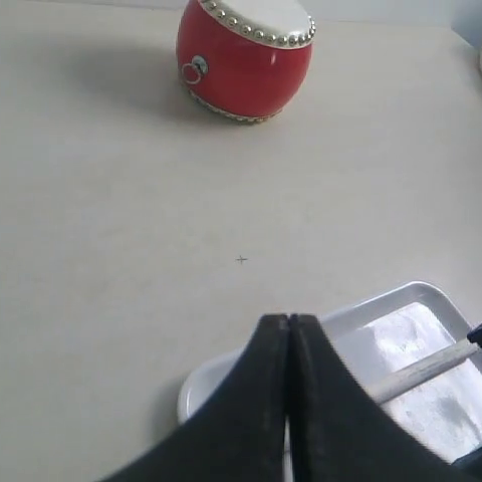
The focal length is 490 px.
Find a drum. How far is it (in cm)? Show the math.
Position in the image: (244, 50)
Endpoints: (178, 61), (309, 61)
Span in the image = 309 - 178 = 131 px
Real span ≈ 12.9 cm
Distance = focal length × real span / span in the image = 490 × 12.9 / 131 = 48.3 cm
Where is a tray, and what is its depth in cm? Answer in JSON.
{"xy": [456, 412], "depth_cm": 37.1}
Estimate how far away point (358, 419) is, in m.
0.07
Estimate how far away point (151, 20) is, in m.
0.59
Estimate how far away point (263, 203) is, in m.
0.45
